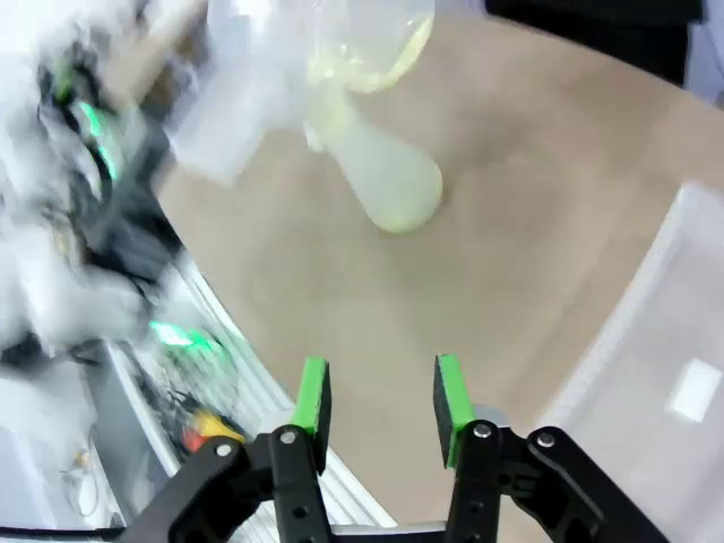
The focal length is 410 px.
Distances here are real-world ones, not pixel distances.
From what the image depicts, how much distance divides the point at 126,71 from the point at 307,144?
5.862 feet

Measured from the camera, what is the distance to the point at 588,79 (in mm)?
410

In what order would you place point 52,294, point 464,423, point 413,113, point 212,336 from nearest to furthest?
point 464,423, point 413,113, point 52,294, point 212,336

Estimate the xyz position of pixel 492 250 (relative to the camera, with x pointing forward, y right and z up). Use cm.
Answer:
(42.2, 13.6, 2.8)

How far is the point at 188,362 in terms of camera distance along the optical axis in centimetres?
84.9

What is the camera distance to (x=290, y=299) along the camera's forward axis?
0.56 m

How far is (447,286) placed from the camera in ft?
1.44

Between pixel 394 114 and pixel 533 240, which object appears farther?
pixel 394 114

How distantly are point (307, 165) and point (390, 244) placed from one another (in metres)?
0.22

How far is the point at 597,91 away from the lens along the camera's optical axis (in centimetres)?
40.0

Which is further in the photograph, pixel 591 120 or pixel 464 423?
pixel 591 120

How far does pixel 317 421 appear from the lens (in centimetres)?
11.4

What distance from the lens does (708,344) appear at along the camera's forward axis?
272 millimetres

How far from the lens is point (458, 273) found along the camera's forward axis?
43.6cm

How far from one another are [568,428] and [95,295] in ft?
2.63

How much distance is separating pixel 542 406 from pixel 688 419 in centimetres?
14.4

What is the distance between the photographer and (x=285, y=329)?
1.796ft

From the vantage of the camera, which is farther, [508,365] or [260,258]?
[260,258]

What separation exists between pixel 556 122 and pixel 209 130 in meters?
0.70

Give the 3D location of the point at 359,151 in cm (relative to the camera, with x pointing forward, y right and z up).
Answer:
(38.0, -0.5, 12.1)

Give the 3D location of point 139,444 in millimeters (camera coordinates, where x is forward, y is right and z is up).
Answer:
(832, -546, -405)

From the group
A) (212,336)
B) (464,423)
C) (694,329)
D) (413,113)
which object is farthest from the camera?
(212,336)

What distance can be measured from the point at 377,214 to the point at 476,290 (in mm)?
139
